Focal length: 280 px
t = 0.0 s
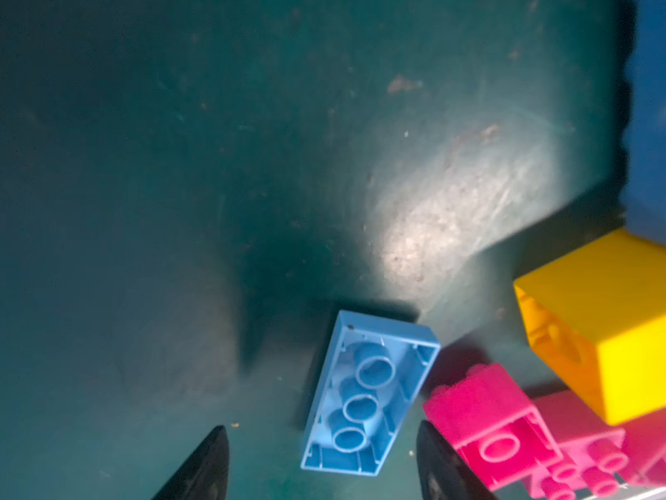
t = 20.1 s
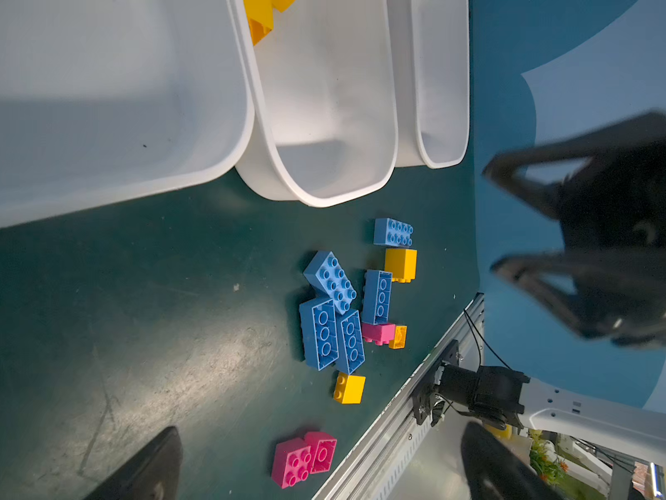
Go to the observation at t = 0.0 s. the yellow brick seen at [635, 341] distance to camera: 7 centimeters.
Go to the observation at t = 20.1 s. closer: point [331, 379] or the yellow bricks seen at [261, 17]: The yellow bricks seen at [261, 17].
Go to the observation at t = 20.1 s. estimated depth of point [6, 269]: 13 centimeters.
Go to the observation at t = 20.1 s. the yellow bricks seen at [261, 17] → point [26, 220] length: 18 centimeters.
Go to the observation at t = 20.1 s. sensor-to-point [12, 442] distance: 13 centimeters.
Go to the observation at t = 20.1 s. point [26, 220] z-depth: 10 centimeters.
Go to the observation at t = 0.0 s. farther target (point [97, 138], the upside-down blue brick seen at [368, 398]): The upside-down blue brick seen at [368, 398].
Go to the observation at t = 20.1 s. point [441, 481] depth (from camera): 62 centimeters.
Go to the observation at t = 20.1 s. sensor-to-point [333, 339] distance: 29 centimeters.
